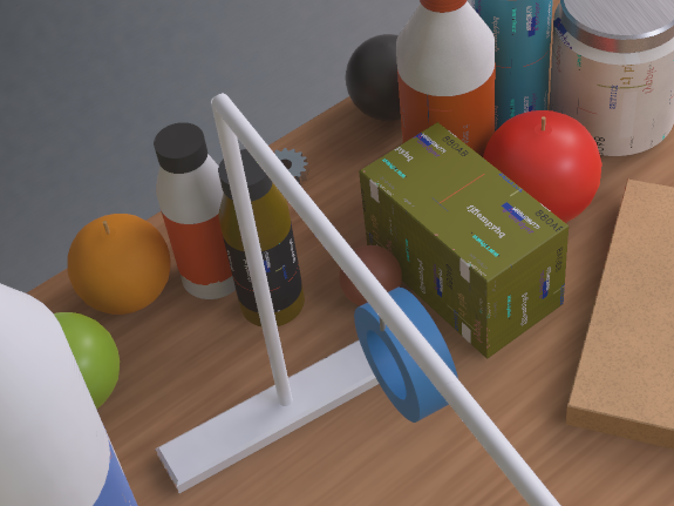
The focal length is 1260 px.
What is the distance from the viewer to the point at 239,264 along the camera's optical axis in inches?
30.02

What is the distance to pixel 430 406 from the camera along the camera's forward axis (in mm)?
508

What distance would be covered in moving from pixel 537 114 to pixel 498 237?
11.4 centimetres

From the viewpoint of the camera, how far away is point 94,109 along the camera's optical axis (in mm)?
1992

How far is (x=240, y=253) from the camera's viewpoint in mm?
752

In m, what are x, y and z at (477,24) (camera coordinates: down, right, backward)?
(-0.141, 0.087, -0.776)

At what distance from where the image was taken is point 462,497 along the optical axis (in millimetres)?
714

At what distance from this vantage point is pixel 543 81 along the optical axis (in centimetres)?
85.7

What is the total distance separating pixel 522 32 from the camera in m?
0.812

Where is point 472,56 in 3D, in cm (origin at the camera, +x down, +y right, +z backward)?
(-12.1, 8.4, -77.4)

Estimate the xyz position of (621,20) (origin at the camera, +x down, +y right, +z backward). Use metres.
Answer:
(-0.149, 0.182, -0.801)

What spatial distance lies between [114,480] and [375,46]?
0.413 meters

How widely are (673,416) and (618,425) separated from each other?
3.1 cm

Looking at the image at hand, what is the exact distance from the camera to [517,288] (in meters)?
0.743

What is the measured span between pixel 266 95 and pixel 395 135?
109.2 cm

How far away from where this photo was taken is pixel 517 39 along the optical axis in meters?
0.816
